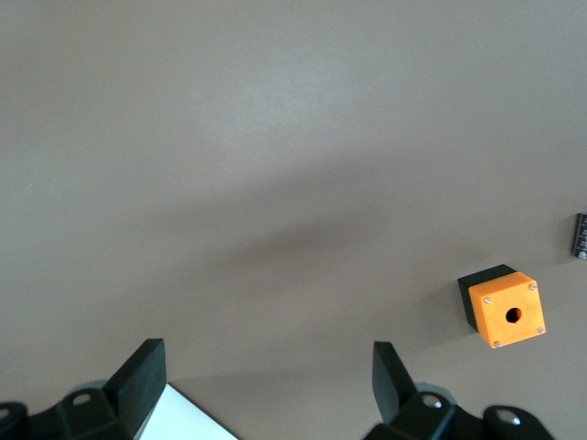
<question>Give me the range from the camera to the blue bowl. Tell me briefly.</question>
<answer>The camera can't see the blue bowl from here.</answer>
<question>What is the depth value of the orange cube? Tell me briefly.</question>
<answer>The depth of the orange cube is 46.8 centimetres.</answer>
